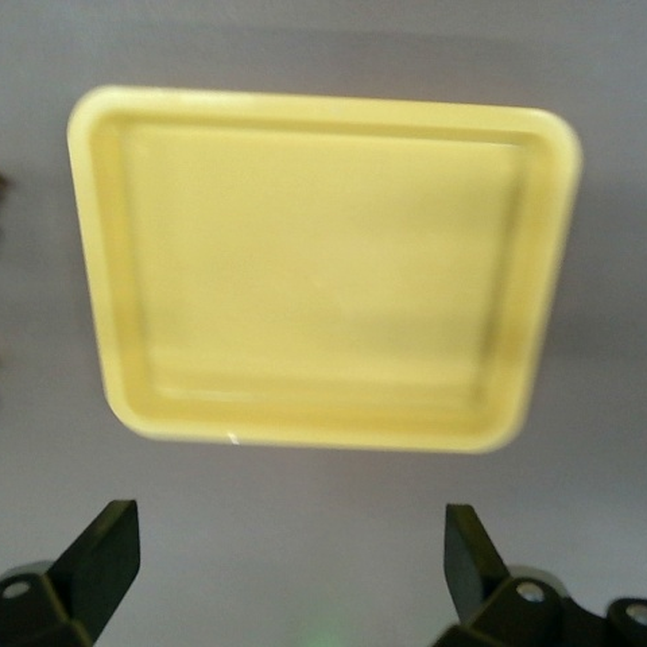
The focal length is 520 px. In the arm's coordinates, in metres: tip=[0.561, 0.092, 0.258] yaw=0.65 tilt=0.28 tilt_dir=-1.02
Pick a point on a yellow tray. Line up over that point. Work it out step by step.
Yellow tray: pixel (321, 270)
Spot straight below the gripper: (323, 275)
Gap right in the picture ≈ -0.002 m
Gap up in the picture ≈ 0.004 m
Picture right, in the arm's axes = (cos(yaw), sin(yaw)) = (cos(0.65), sin(0.65)) = (0.796, 0.605)
Picture up, in the arm's axes = (-sin(yaw), cos(yaw)) = (-0.605, 0.796)
Move = gap right · picture right + gap up · picture up = -0.002 · (0.796, 0.605) + 0.004 · (-0.605, 0.796) = (-0.004, 0.002) m
New position = tip + move = (0.561, 0.092) + (-0.004, 0.002) = (0.557, 0.094) m
Length of the move = √((-0.004)² + 0.002²) = 0.004 m
Lined up to begin with (within 0.02 m)? 0.004 < 0.02, so yes
